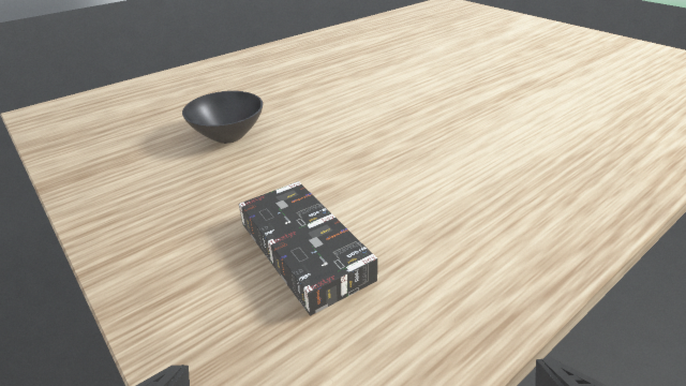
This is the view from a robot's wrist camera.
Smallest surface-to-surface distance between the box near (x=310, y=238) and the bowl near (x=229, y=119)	0.135 metres
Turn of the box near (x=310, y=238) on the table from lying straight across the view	57°
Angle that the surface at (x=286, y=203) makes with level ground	0°
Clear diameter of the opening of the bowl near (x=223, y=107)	0.099 metres
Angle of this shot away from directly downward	54°
